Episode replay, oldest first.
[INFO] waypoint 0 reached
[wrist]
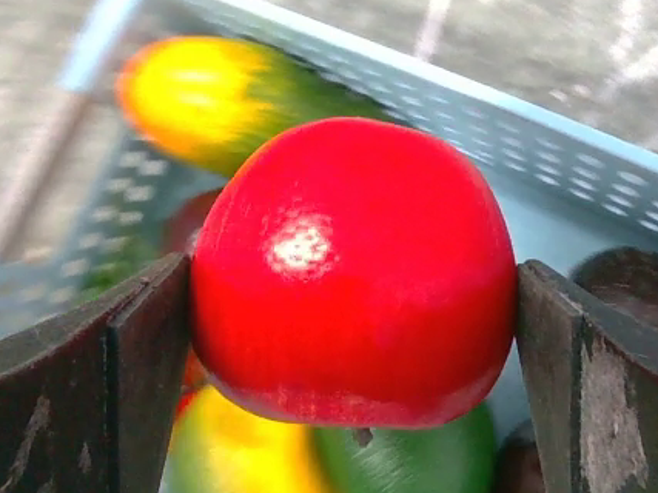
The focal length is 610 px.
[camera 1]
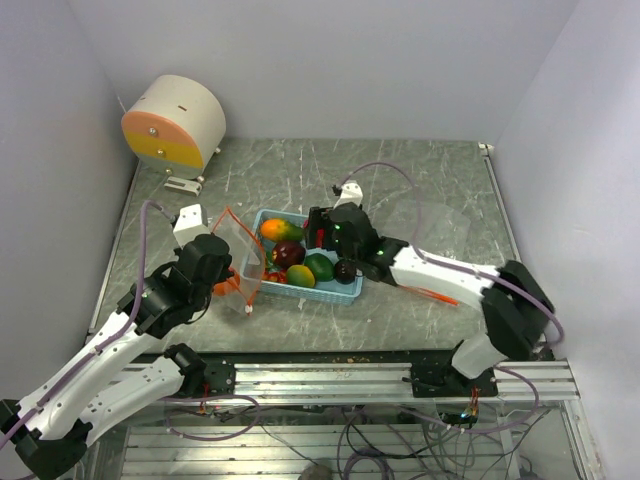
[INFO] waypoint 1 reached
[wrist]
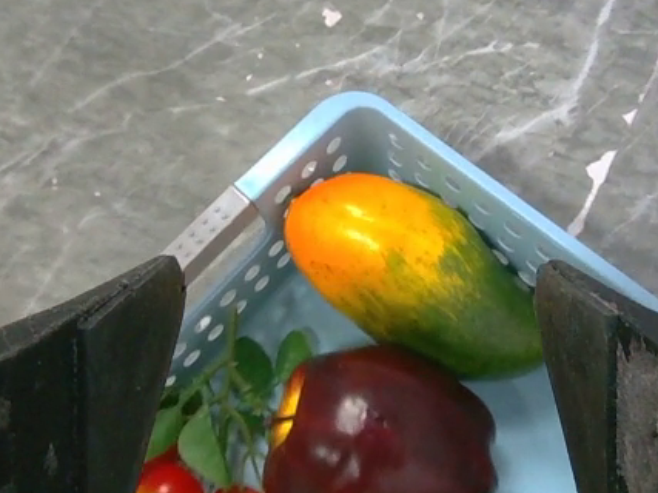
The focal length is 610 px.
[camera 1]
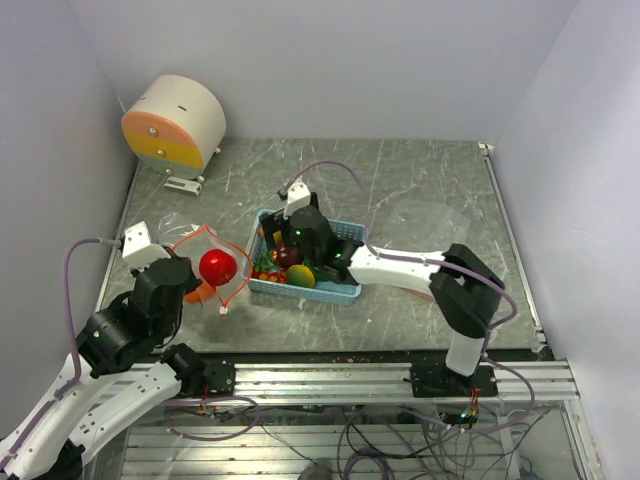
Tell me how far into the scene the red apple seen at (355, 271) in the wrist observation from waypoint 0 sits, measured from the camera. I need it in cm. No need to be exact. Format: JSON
{"answer_cm": 12}
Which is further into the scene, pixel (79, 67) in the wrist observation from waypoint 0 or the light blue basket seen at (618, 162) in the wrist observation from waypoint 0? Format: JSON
{"answer": "pixel (79, 67) in the wrist observation from waypoint 0"}
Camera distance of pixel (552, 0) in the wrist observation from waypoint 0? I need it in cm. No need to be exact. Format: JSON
{"answer_cm": 28}
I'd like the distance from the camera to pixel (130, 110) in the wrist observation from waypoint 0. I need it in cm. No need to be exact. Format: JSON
{"answer_cm": 27}
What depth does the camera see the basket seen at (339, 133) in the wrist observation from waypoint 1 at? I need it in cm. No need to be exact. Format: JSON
{"answer_cm": 24}
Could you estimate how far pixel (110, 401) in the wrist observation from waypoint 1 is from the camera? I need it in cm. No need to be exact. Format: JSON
{"answer_cm": 11}
